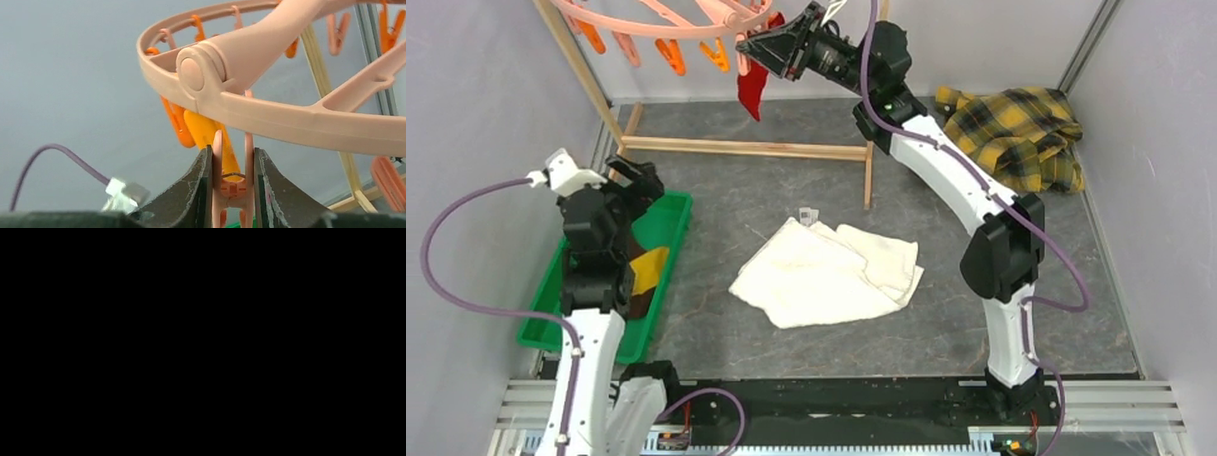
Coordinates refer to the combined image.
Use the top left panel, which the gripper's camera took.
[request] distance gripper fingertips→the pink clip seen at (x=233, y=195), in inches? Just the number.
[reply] 0.8
